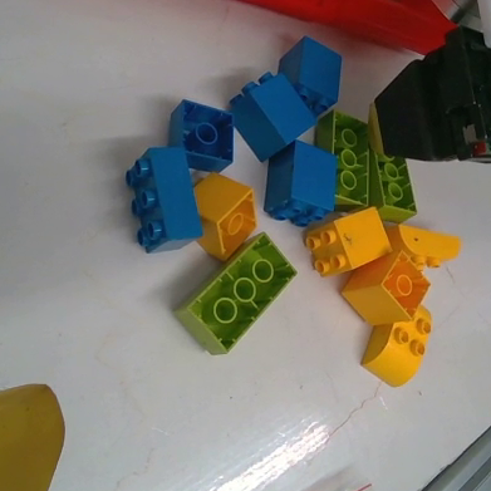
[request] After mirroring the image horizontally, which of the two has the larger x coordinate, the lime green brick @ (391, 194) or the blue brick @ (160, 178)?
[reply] the blue brick
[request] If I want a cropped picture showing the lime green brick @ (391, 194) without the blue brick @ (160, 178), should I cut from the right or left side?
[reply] left
